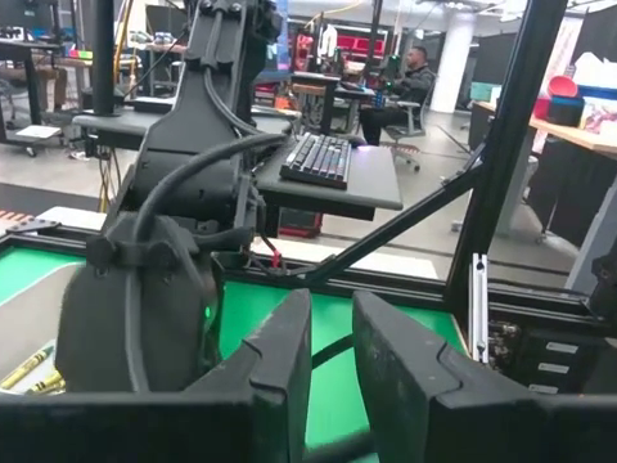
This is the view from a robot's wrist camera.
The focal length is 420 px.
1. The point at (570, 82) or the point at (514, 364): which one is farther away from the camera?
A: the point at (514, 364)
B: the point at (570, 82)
B
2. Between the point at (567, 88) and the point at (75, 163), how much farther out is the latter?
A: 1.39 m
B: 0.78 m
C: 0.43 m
A
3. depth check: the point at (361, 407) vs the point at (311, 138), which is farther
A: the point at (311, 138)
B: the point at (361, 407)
A
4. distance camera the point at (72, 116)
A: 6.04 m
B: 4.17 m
B
